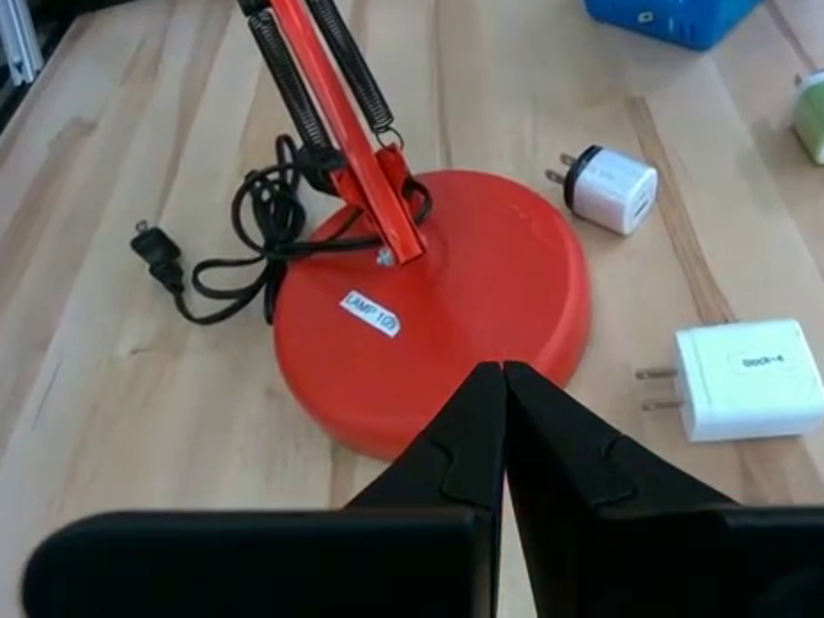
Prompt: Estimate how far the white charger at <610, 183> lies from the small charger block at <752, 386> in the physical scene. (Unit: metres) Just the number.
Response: 0.112

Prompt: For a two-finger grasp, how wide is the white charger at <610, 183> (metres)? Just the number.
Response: 0.043

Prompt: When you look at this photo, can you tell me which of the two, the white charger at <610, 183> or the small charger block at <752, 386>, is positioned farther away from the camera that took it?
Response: white charger

